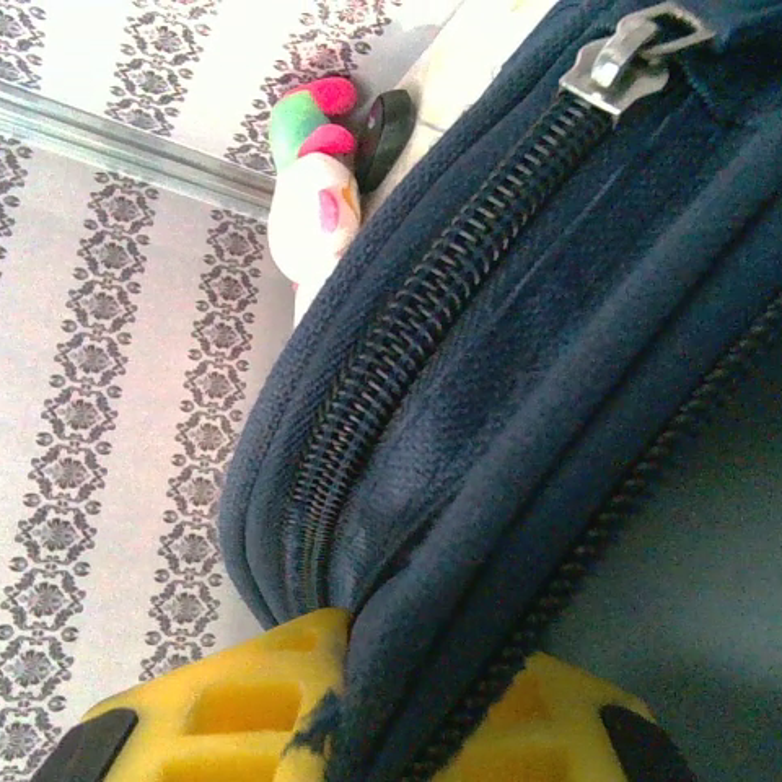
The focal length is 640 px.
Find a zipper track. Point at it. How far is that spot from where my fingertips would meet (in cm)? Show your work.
Where the fingertips would meet: pixel (355, 640), depth ≈ 9.3 cm
Zipper track: pixel (403, 338), depth ≈ 8.1 cm
Ahead = object depth − fingertip depth = 8.1 − 9.3 = -1.2 cm
Right of the fingertips ≈ 0.6 cm
Down from the fingertips ≈ -4.3 cm
Straight-line distance = √(ahead² + right² + down²) = √((-1.2)² + 0.6² + (-4.3)²) = 4.5 cm
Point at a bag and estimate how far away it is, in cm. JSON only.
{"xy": [575, 276], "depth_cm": 7.5}
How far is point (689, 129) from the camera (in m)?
0.076
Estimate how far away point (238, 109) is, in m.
0.668
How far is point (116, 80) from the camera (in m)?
0.639
